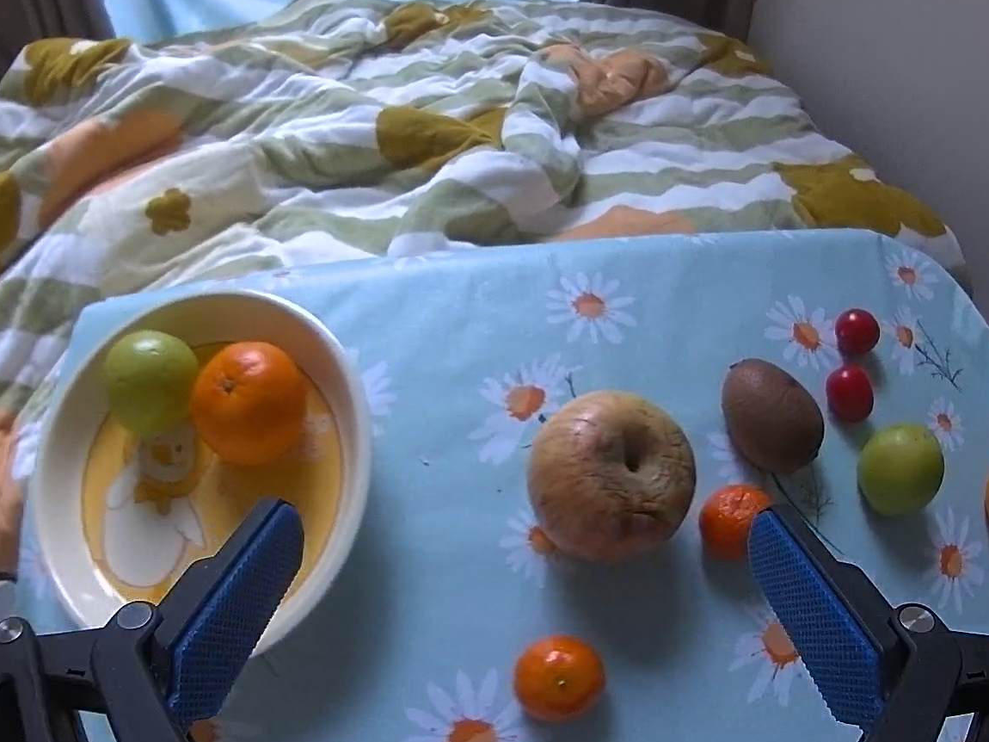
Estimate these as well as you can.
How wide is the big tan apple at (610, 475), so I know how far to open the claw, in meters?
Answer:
0.069 m
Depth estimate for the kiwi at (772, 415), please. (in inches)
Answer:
9.6 in
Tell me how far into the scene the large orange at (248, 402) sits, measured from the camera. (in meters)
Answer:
0.208 m
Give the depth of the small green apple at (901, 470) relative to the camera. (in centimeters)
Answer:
22.3 cm
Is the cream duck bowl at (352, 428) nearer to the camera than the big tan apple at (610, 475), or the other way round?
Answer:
the big tan apple
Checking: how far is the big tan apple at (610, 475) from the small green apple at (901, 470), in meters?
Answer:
0.169 m
